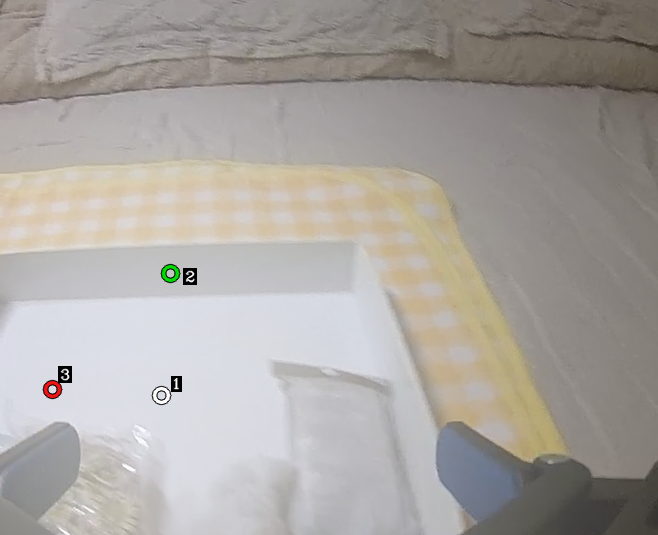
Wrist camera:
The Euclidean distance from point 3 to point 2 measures 13.3cm.
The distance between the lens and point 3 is 34.7cm.
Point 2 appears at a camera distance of 42.9cm.
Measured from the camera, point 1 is 35.7cm away.
